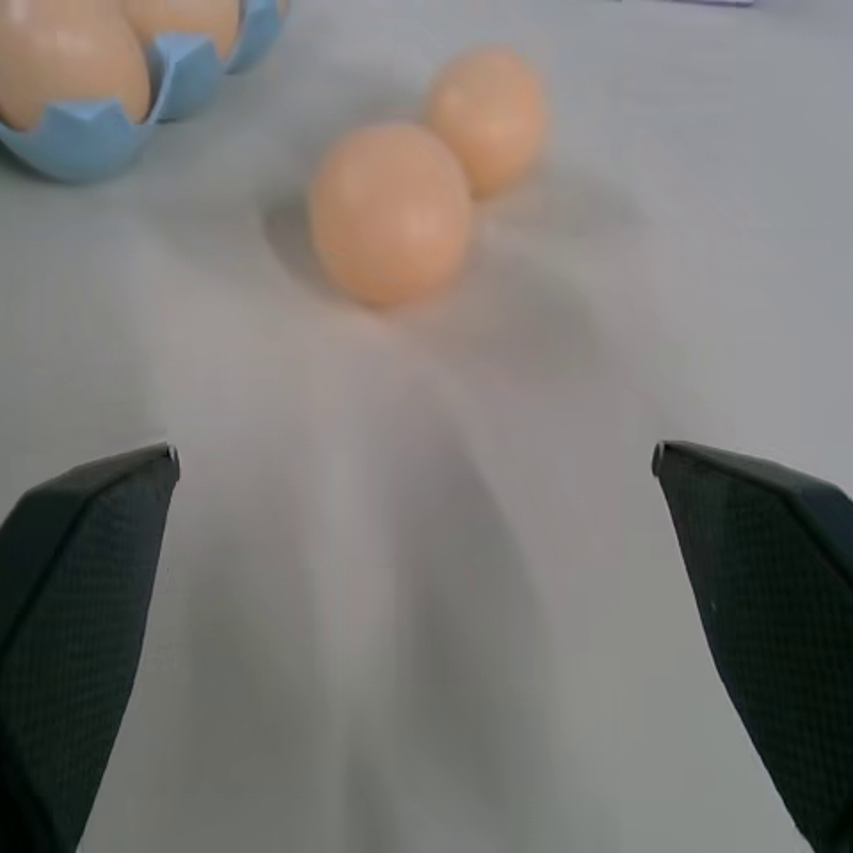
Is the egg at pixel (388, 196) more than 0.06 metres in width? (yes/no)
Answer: no
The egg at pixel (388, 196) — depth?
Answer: about 0.170 metres
